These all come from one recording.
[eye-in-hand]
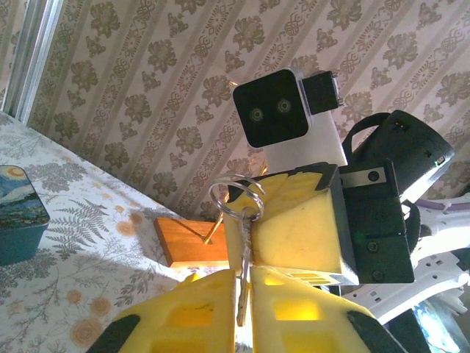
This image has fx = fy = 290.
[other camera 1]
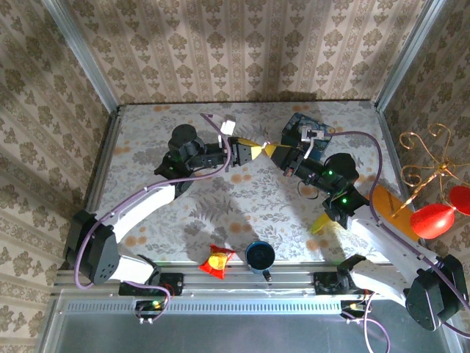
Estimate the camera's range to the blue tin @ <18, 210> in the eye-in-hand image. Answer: 379 mm.
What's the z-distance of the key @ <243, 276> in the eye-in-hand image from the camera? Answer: 90 mm.
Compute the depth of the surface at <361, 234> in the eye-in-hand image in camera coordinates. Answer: 155 mm.
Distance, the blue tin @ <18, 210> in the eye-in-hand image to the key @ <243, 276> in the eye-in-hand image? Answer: 413 mm.
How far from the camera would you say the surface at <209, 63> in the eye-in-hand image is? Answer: 623 mm.
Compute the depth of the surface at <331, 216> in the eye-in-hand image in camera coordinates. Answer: 110 mm.
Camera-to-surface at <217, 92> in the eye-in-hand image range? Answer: 643 mm.
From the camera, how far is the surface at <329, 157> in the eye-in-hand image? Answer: 181 mm.
